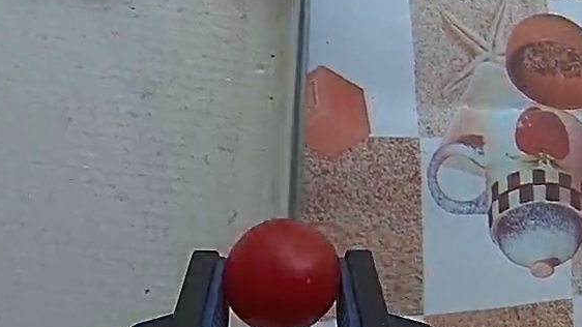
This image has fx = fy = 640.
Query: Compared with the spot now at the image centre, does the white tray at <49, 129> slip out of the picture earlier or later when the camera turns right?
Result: earlier
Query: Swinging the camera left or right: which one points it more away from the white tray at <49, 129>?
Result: right
